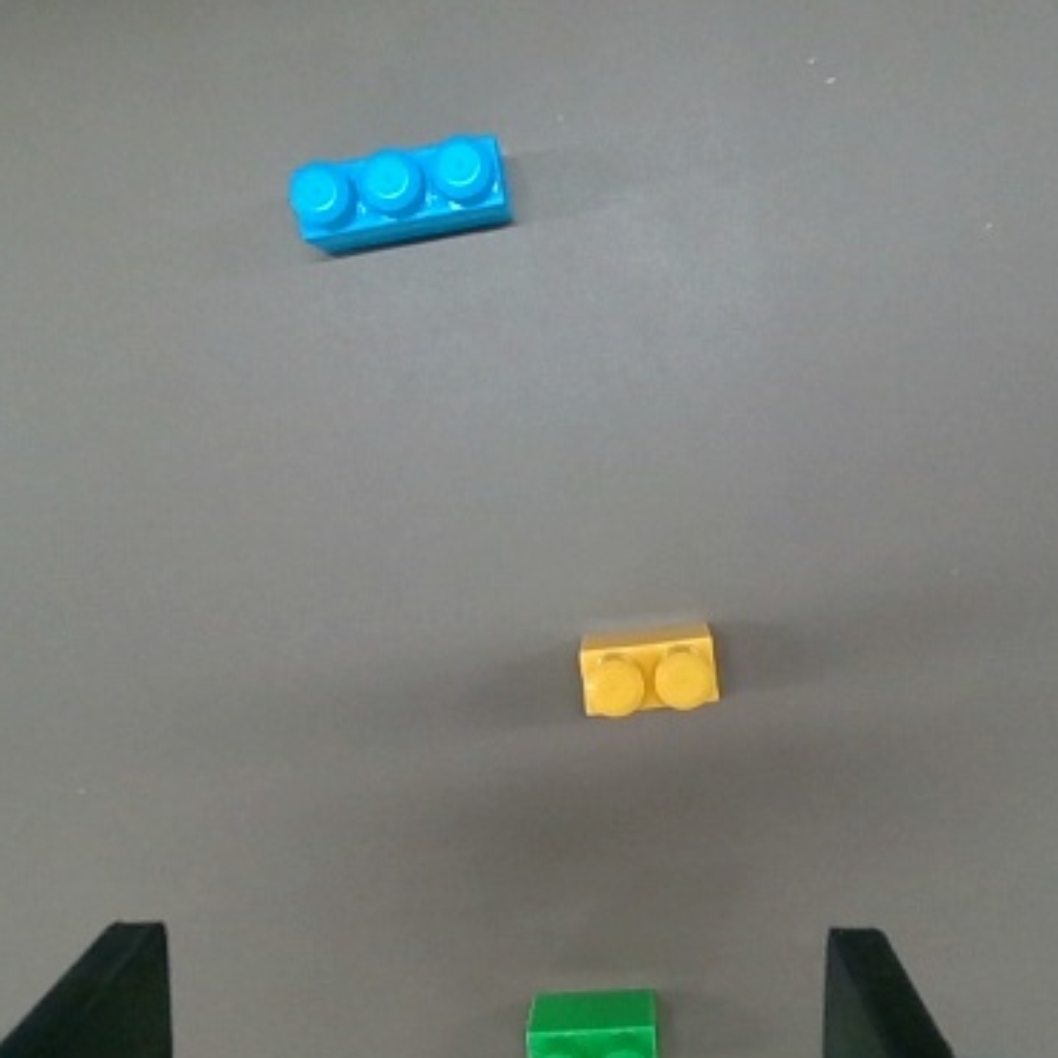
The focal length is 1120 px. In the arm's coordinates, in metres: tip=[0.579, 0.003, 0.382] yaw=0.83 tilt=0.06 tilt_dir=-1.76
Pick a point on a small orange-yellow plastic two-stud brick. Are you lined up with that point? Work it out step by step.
Small orange-yellow plastic two-stud brick: pixel (642, 671)
Spot straight below the gripper: (593, 564)
Offset right in the picture ≈ 0.024 m
Offset up in the picture ≈ -0.042 m
Picture right, in the arm's axes = (cos(yaw), sin(yaw)) = (cos(0.83), sin(0.83)) = (0.675, 0.738)
Picture up, in the arm's axes = (-sin(yaw), cos(yaw)) = (-0.738, 0.675)
Move = offset right × picture right + offset up × picture up = 0.024 × (0.675, 0.738) + (-0.042) × (-0.738, 0.675) = (0.047, -0.011) m
Target = tip + move = (0.579, 0.003) + (0.047, -0.011) = (0.626, -0.008) m
Length of the move = √(0.047² + (-0.011)²) = 0.048 m
Lined up (within 0.02 m)? 0.048 ≥ 0.02, so no
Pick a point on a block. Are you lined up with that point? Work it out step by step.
Block: pixel (426, 191)
Spot straight below the gripper: (593, 564)
Offset right in the picture ≈ -0.071 m
Offset up in the picture ≈ 0.176 m
Picture right, in the arm's axes = (cos(yaw), sin(yaw)) = (cos(0.83), sin(0.83)) = (0.675, 0.738)
Picture up, in the arm's axes = (-sin(yaw), cos(yaw)) = (-0.738, 0.675)
Move = offset right × picture right + offset up × picture up = -0.071 × (0.675, 0.738) + 0.176 × (-0.738, 0.675) = (-0.178, 0.066) m
Target = tip + move = (0.579, 0.003) + (-0.178, 0.066) = (0.401, 0.069) m
Length of the move = √((-0.178)² + 0.066²) = 0.190 m
Lined up (within 0.02 m)? 0.190 ≥ 0.02, so no
